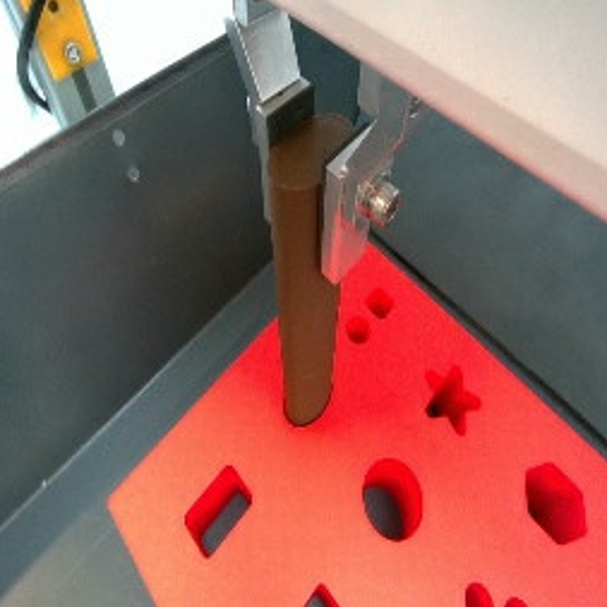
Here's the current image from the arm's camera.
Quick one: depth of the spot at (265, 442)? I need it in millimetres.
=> 232mm.
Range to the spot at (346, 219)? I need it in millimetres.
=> 124mm.
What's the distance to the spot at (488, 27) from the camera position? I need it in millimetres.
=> 64mm.
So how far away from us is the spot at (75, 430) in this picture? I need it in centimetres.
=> 26.8cm.
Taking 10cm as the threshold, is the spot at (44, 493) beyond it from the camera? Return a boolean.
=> True
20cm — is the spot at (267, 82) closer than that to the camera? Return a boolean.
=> True
